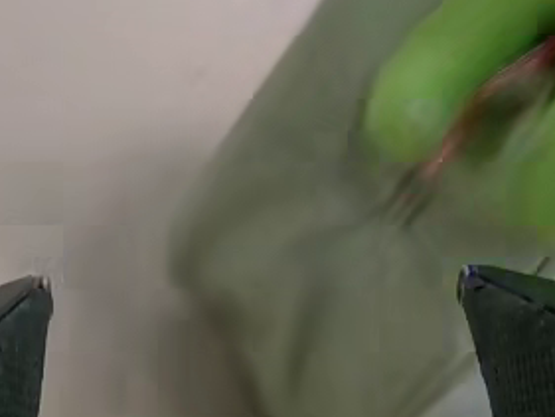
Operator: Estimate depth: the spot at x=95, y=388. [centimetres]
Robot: 20.7 cm.
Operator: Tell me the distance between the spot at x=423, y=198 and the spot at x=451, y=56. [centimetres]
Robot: 3.2 cm.
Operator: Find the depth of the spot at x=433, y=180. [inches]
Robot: 6.2 in.
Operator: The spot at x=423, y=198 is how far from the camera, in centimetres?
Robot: 16.2 cm.
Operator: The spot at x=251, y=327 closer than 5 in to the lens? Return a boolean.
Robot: False
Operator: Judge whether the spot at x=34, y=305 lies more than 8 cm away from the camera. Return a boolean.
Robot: True
